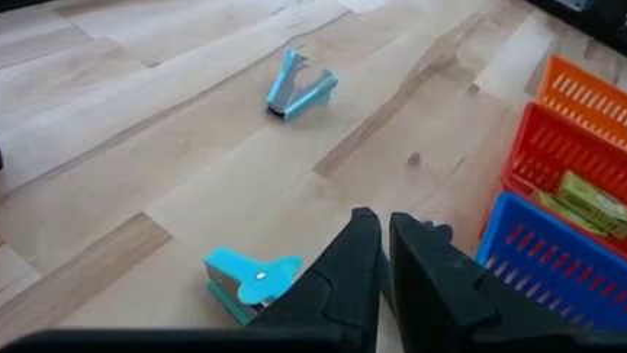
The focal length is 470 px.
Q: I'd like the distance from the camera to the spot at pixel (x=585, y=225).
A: Estimated at 34.4 cm.
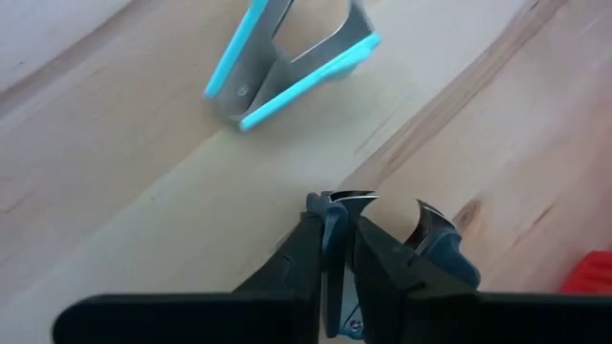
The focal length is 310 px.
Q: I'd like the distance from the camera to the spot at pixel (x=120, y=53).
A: Estimated at 12.3 cm.
